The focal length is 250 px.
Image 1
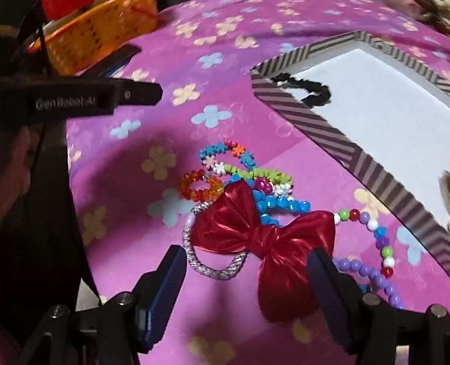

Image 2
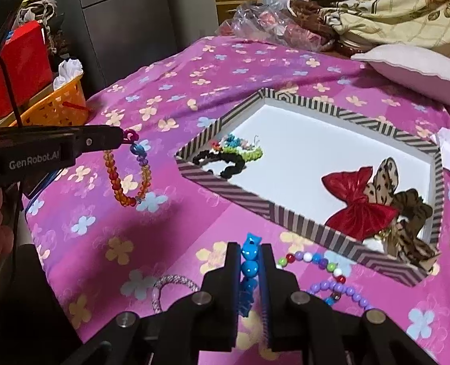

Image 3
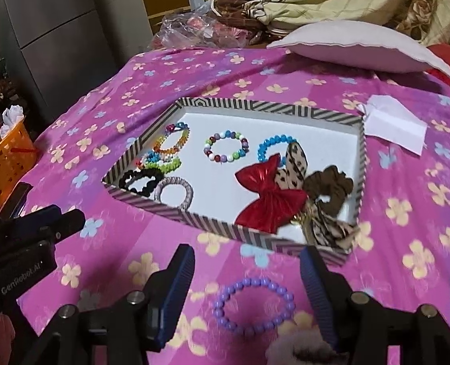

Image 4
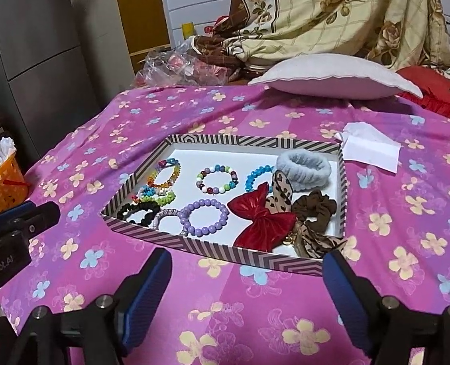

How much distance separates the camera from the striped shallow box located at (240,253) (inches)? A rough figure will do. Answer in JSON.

{"estimate_in": 10}

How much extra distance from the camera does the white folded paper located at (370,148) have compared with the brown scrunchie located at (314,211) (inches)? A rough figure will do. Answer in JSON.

{"estimate_in": 3}

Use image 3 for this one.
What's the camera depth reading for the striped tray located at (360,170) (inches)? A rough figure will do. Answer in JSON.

{"estimate_in": 10}

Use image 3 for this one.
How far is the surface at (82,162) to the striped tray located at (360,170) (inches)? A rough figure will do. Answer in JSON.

{"estimate_in": 19}

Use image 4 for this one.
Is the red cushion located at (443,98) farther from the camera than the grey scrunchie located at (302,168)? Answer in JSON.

{"estimate": true}

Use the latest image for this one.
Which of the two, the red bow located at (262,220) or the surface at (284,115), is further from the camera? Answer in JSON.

{"estimate": "surface at (284,115)"}

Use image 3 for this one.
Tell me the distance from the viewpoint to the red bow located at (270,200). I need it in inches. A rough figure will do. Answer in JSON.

{"estimate_in": 10}

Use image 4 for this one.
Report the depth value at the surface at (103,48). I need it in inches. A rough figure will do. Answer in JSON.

{"estimate_in": 56}

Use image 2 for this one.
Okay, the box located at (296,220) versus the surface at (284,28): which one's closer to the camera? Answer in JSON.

{"estimate": "box located at (296,220)"}

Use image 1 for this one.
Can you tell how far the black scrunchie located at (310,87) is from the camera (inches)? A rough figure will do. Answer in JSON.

{"estimate_in": 10}

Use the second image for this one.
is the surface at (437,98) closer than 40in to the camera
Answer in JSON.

{"estimate": true}

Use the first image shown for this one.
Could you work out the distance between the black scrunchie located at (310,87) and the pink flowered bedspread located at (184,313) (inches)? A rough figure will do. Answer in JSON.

{"estimate_in": 10}

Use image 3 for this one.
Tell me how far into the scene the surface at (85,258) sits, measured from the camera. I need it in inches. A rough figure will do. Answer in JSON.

{"estimate_in": 11}

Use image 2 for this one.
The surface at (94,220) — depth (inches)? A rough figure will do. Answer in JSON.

{"estimate_in": 12}

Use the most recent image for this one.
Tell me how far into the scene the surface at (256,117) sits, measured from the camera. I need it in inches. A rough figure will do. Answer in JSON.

{"estimate_in": 22}

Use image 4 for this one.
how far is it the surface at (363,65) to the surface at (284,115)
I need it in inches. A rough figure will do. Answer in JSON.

{"estimate_in": 10}

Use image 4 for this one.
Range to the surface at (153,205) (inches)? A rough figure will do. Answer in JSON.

{"estimate_in": 14}

